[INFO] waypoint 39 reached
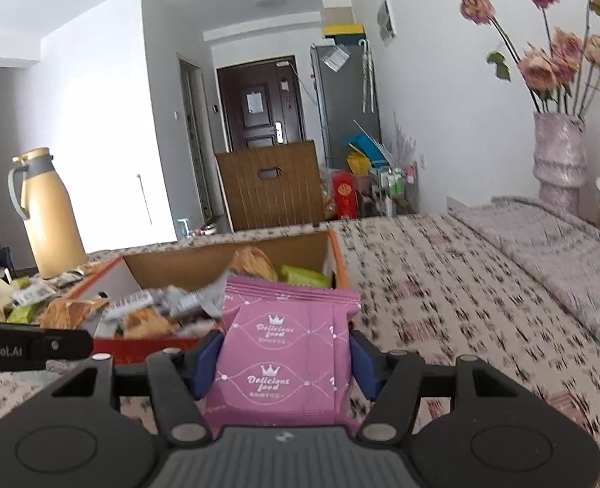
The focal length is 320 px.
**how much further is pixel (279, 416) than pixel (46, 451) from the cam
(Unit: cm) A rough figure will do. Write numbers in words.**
Six centimetres.

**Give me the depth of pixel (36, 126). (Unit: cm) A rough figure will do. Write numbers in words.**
Two hundred forty-six centimetres.

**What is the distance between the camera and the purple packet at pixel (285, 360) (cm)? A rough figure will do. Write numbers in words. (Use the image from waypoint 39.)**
Twelve centimetres.

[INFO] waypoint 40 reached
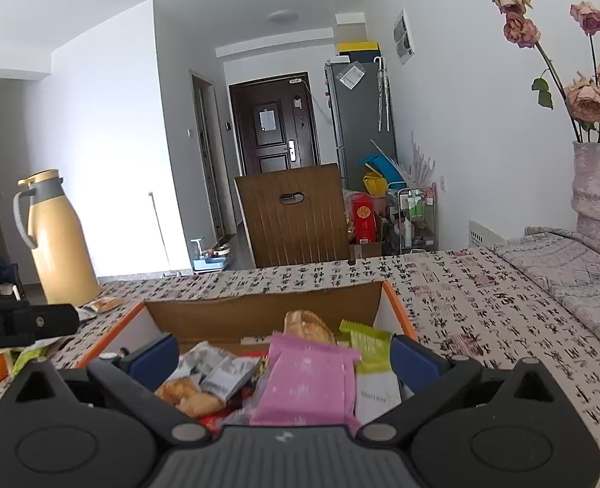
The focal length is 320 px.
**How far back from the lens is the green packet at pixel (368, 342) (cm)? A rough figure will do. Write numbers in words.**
Thirty centimetres.

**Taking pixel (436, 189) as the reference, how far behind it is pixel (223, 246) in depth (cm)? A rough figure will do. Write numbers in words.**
One hundred forty-seven centimetres.

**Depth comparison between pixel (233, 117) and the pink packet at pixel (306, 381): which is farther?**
Pixel (233, 117).

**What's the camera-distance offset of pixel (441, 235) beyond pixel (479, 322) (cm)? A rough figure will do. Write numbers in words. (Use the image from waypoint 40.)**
One hundred fifty-five centimetres.

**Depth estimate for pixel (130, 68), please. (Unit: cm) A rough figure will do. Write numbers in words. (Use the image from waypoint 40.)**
Two hundred thirty-five centimetres.

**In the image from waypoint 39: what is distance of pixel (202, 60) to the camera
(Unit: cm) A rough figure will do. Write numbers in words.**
Three hundred eighty-nine centimetres.

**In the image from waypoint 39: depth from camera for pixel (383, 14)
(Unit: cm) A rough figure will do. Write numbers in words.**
One hundred eighty-nine centimetres.

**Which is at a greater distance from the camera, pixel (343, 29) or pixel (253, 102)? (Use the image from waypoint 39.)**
Pixel (253, 102).

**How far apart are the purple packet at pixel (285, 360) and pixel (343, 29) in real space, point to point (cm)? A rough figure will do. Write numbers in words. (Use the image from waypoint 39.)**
Three hundred forty-two centimetres.

